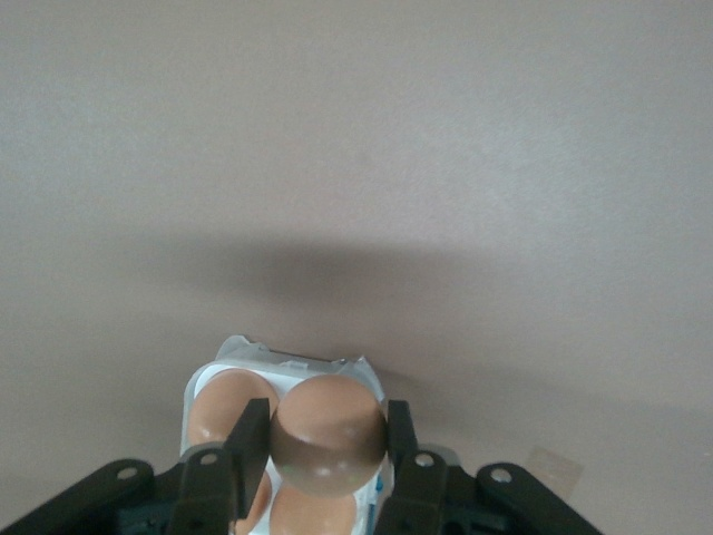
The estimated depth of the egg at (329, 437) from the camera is 5.4 inches.
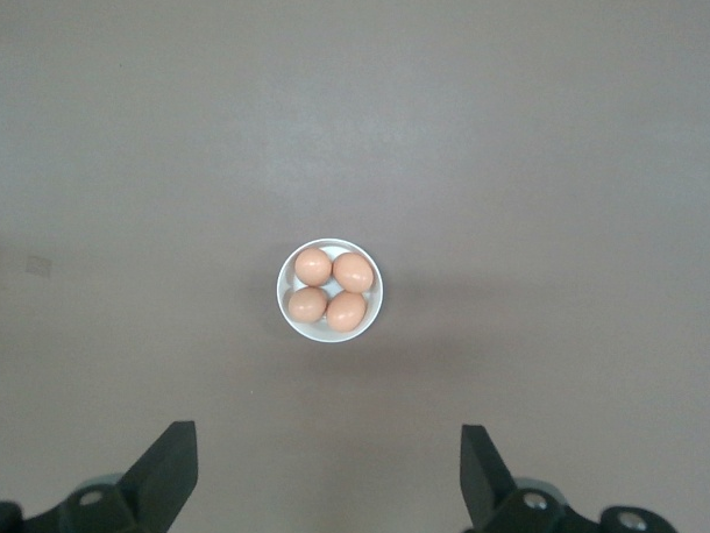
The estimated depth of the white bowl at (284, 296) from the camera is 20.7 inches.
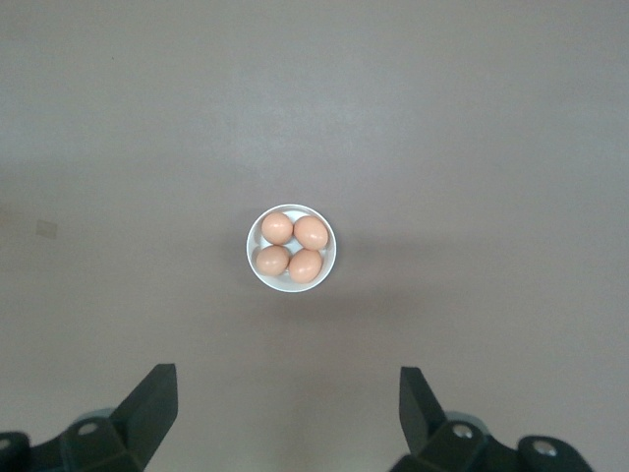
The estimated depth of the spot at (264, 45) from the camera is 20.0 inches.
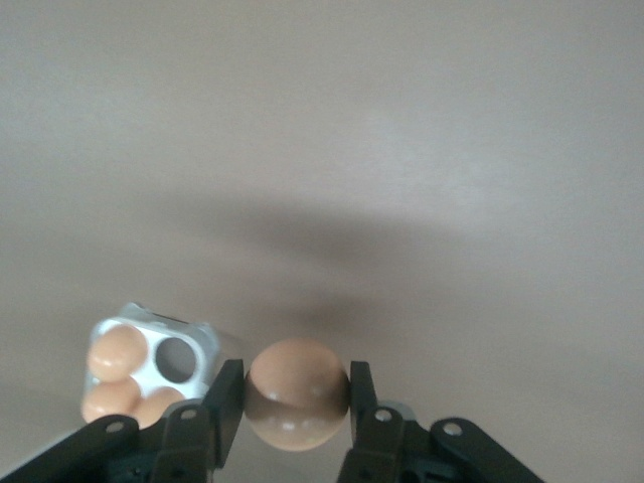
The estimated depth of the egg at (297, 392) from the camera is 5.4 inches.
